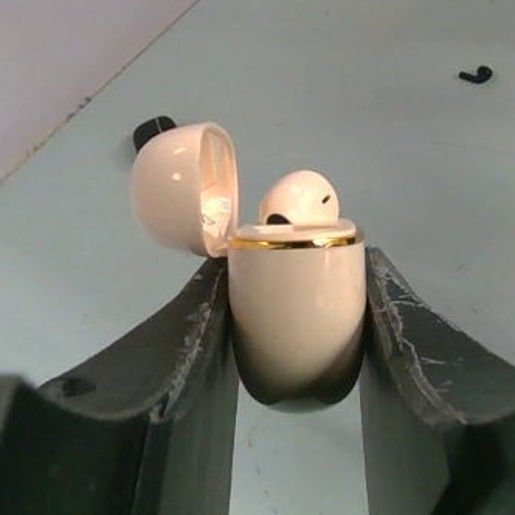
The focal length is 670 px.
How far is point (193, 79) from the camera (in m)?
0.723
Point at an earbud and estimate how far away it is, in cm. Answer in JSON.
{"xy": [300, 200], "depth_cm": 12.5}
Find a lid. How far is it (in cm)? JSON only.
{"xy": [185, 169], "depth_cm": 10.4}
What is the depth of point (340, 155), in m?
0.598
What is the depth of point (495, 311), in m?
0.461
